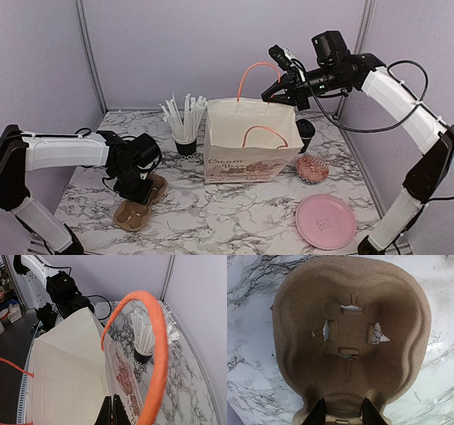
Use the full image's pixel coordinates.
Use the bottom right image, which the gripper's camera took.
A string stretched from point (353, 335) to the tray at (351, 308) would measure 2.5 centimetres.
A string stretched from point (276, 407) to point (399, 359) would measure 19.5 centimetres.
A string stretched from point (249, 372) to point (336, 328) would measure 15.3 centimetres.
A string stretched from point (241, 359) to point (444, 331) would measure 27.6 centimetres.
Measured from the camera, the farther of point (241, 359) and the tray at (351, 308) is point (241, 359).
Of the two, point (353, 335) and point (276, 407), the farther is point (276, 407).
